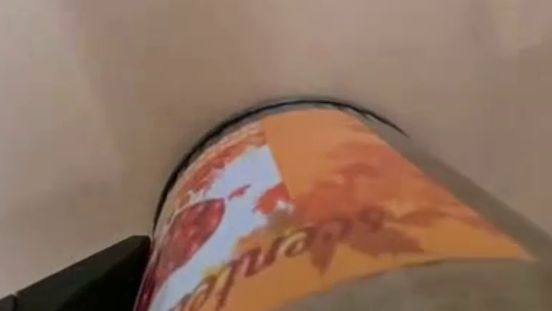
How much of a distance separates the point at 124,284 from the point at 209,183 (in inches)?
1.01

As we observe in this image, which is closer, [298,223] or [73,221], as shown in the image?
[298,223]

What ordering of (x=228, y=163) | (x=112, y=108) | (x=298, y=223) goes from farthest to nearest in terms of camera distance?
1. (x=112, y=108)
2. (x=228, y=163)
3. (x=298, y=223)

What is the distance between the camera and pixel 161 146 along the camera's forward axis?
0.12 metres

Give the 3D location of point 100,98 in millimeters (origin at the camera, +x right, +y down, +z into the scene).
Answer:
(-41, -13, 112)

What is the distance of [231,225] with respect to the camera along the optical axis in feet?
0.24

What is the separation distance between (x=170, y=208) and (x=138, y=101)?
0.097 ft

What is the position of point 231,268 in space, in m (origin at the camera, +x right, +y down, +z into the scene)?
(-0.006, 0.016, 0.065)

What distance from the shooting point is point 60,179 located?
0.12 meters

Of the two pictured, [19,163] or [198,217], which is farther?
[19,163]

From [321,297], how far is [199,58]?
0.07m

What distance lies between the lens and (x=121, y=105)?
11.3 centimetres

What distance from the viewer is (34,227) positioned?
11.9cm

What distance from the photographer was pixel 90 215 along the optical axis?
12.0 centimetres

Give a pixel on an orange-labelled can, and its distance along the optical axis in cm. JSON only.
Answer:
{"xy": [314, 253], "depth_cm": 6.1}

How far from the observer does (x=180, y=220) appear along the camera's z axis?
0.09 m

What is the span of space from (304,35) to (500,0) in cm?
5.2

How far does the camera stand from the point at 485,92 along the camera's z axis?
0.13 m
